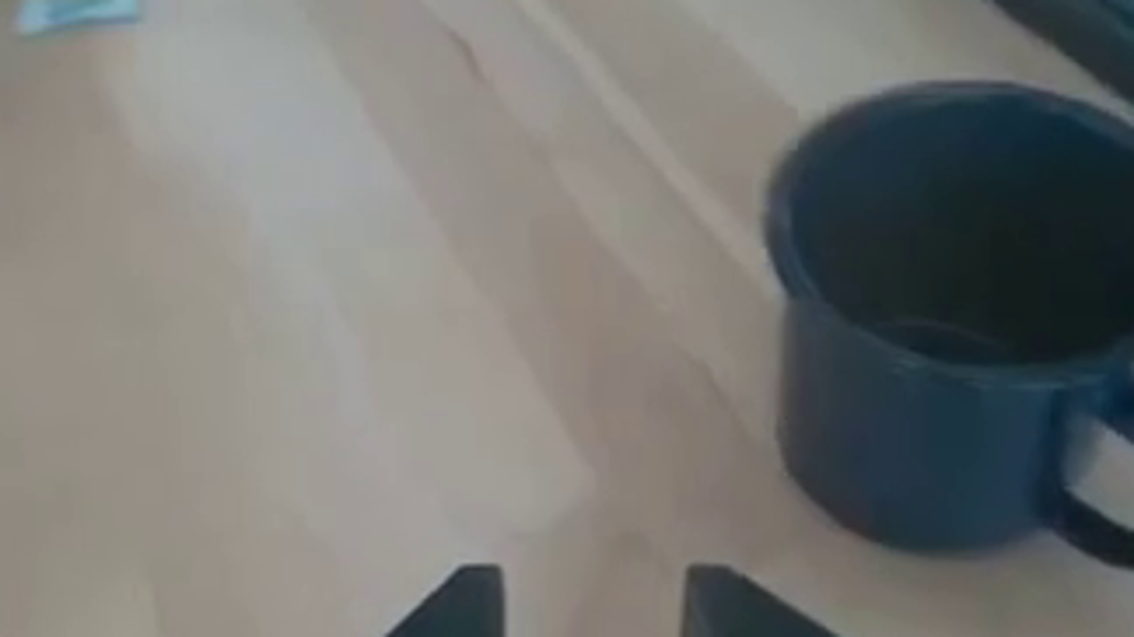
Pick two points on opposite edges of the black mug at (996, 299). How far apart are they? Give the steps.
True size ≈ 12.3 cm
Endpoints: (981, 83), (1013, 540)
Apparent size = √((1013 − 981)² + (540 − 83)²) = 458 px
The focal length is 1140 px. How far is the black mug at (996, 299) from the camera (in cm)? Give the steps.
Distance from the camera = focal length × true size ÷ apparent size = 1140 × 12.3 ÷ 458 = 30.6 cm
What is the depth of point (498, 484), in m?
0.355
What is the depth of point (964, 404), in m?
0.263
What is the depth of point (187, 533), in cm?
35.9
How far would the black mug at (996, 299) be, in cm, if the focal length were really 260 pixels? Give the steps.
Distance from the camera = focal length × true size ÷ apparent size = 260 × 12.3 ÷ 458 = 7.0 cm
